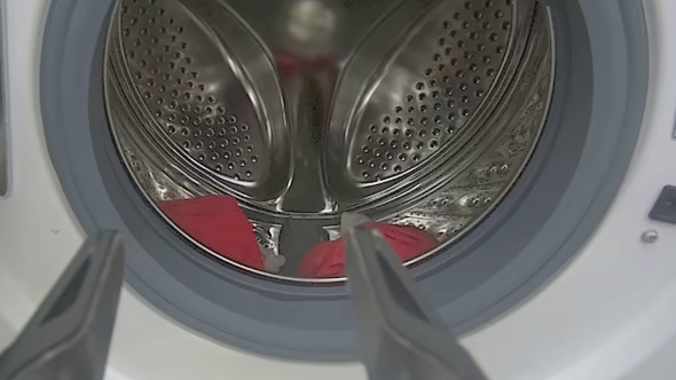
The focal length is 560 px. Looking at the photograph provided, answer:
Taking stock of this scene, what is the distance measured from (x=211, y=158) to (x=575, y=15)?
0.52m

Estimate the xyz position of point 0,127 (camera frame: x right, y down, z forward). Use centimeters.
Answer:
(-20.3, -3.9, 31.6)

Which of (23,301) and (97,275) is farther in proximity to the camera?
(23,301)

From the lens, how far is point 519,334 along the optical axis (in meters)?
0.41

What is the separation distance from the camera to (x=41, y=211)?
0.35 meters

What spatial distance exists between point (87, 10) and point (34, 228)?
5.98 inches

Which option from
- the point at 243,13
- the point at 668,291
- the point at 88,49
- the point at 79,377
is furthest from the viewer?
the point at 243,13

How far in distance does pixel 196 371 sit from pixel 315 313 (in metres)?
0.10

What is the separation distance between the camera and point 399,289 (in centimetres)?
9.2

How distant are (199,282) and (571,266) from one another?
24.8 centimetres

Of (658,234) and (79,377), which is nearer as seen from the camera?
(79,377)

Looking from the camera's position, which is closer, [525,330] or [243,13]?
[525,330]

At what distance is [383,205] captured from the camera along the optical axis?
773 mm

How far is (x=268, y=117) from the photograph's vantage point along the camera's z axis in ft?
2.38

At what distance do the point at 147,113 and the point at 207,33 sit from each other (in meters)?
0.14

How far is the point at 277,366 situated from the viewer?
0.41 meters

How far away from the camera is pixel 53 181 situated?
341mm

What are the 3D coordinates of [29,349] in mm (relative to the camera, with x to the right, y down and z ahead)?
(-44, 23, 74)

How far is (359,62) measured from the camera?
2.337ft

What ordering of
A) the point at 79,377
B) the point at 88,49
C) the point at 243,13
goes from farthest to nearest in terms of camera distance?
the point at 243,13 → the point at 88,49 → the point at 79,377

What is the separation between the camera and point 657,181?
1.181ft

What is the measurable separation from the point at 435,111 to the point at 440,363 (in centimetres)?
69.7

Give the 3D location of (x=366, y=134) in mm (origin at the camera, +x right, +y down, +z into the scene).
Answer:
(33, -72, 757)
